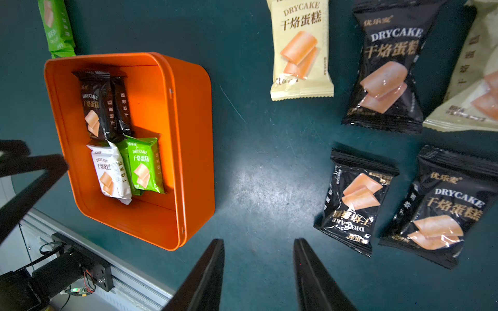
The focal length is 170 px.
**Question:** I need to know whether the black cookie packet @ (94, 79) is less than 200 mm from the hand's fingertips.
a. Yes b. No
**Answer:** b

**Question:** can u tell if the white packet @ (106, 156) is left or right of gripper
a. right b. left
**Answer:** b

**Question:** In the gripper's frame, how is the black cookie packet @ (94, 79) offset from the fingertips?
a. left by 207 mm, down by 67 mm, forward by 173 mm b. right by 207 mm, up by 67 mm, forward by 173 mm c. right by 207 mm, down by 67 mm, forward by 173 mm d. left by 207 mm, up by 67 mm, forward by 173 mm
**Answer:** d

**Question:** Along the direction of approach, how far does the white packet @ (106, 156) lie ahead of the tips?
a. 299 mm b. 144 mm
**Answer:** b

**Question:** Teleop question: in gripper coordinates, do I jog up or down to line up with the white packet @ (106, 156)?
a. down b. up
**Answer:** a

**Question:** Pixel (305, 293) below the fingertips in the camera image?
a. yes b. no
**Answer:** a

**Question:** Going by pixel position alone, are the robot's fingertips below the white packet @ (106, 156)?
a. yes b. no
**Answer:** a

